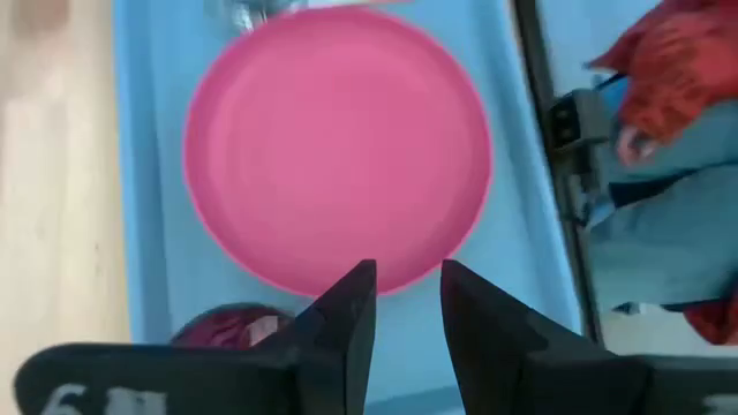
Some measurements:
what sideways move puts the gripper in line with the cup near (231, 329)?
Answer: Left 9.6 cm.
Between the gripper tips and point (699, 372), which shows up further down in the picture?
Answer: Point (699, 372).
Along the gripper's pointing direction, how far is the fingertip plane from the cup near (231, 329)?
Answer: 9.1 cm.
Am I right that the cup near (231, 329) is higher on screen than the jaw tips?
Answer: No.
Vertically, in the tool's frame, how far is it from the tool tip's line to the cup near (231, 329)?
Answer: Down 8.9 cm.
